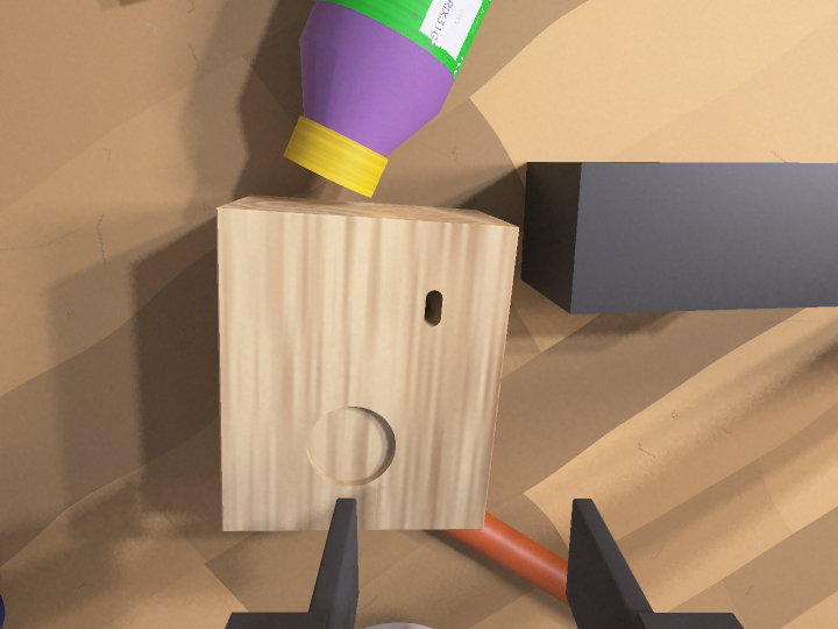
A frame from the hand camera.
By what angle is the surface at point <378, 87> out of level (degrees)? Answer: 28
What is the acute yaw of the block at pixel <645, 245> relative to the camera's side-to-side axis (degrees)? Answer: 0
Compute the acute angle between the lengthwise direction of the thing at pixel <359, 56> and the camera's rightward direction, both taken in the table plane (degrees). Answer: 64
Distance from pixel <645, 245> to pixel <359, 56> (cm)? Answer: 9.8
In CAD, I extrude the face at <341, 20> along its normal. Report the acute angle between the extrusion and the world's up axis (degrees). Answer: 33
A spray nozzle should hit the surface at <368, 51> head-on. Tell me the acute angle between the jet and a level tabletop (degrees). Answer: 83
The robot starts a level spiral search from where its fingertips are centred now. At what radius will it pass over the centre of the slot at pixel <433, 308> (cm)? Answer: 3.8
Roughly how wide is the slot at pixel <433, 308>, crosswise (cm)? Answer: 0.5
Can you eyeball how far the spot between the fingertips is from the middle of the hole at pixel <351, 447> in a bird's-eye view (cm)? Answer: 2.4
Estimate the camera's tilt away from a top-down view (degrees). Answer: 17
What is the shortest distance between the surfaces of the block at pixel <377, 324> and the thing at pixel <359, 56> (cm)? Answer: 0.3
